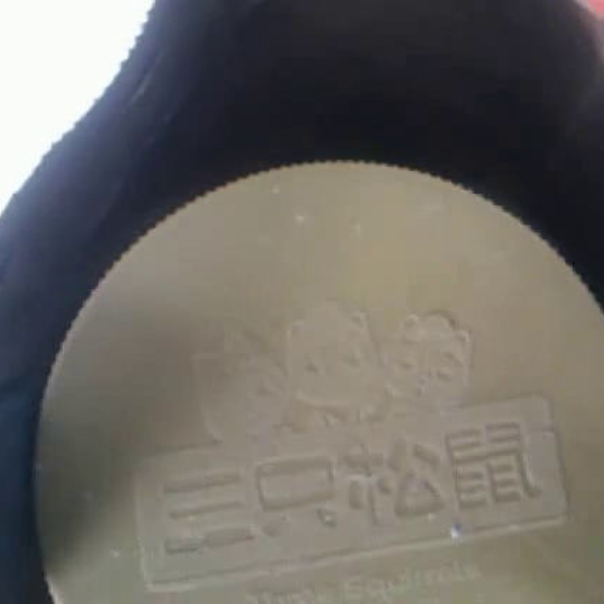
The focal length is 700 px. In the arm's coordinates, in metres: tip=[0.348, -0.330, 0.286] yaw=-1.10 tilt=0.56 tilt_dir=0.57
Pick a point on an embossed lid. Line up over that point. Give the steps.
Embossed lid: at (338, 403)
Going straight down, the gripper lands at: (345, 417)
Offset right in the picture ≈ 0.000 m
Offset up in the picture ≈ 0.004 m
Picture right, in the arm's axes = (cos(yaw), sin(yaw)) = (cos(-1.10), sin(-1.10)) = (0.454, -0.891)
Picture up, in the arm's axes = (-sin(yaw), cos(yaw)) = (0.891, 0.454)
Move = offset right * picture right + offset up * picture up = 0.000 * (0.454, -0.891) + 0.004 * (0.891, 0.454) = (0.004, 0.002) m
New position = tip + move = (0.348, -0.330) + (0.004, 0.002) = (0.352, -0.328) m
Length of the move = sqrt(0.004^2 + 0.002^2) = 0.004 m
Lined up to begin with (within 0.02 m)? 0.004 < 0.02, so yes
